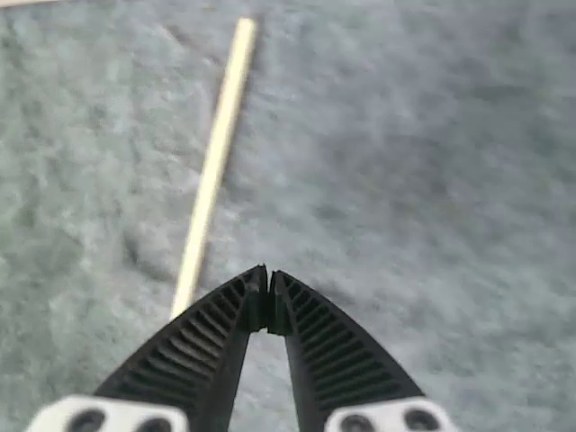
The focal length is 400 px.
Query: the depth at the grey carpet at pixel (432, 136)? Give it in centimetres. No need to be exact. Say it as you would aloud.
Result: Fourteen centimetres.
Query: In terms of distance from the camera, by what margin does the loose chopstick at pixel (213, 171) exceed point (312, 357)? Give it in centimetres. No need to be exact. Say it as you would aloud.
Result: Six centimetres.
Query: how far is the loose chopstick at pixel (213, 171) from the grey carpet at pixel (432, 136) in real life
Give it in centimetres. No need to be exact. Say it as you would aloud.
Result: Eight centimetres.
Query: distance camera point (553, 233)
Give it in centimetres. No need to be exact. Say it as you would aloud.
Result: Fourteen centimetres.
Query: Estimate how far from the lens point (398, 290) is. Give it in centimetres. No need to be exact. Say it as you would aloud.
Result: Fifteen centimetres.
